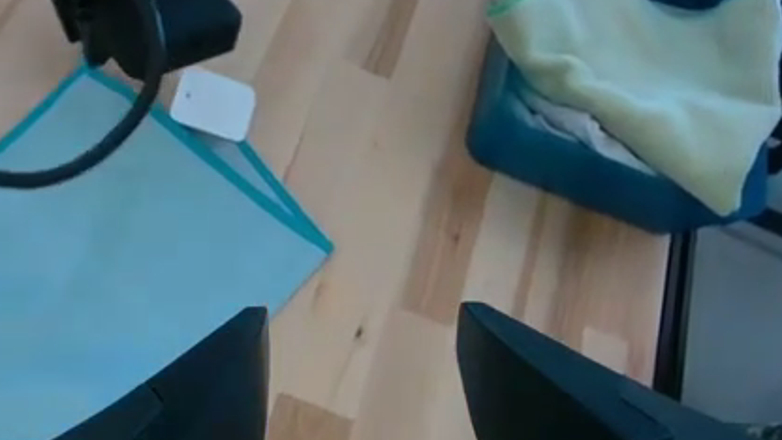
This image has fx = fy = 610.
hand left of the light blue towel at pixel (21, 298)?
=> No.
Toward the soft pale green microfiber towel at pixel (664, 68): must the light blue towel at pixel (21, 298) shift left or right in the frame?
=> right
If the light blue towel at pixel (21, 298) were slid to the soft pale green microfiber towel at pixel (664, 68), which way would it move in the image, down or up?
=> up
